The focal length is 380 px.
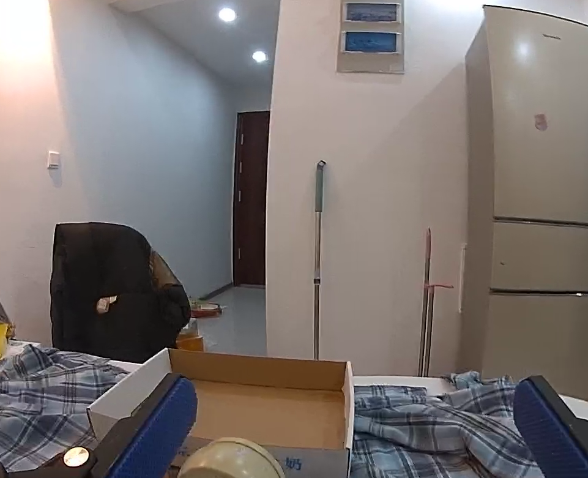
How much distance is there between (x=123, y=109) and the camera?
7.979ft

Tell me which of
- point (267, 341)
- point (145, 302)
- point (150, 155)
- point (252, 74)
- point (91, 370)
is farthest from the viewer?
point (252, 74)

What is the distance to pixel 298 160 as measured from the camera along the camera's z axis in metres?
1.753

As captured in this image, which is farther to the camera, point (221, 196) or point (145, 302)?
point (221, 196)

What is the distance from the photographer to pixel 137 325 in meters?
1.431

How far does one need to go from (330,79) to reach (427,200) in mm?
742

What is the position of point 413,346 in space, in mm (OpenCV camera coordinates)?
(557, 503, 1654)

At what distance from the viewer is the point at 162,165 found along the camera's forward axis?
3.043 metres

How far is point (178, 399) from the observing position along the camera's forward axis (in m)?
0.099

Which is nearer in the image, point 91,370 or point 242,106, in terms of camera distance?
point 91,370

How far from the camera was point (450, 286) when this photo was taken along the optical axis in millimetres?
1604

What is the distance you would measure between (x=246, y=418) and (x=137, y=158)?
271.1cm

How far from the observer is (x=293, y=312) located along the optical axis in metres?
1.782

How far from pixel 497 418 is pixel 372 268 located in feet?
4.606

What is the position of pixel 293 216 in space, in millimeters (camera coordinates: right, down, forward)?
(-4, -106, 1768)

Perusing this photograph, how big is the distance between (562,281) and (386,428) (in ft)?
3.648

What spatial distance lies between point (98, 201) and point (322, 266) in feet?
5.209

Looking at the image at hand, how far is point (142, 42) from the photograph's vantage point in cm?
251.2

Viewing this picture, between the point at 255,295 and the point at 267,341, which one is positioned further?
the point at 255,295

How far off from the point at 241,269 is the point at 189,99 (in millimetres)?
2138

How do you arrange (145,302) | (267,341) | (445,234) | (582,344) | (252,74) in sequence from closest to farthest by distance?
(582,344) < (145,302) < (445,234) < (267,341) < (252,74)

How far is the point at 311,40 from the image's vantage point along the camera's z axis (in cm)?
170.7

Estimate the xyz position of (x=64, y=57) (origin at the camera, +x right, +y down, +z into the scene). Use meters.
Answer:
(-1.405, -1.087, 1.747)
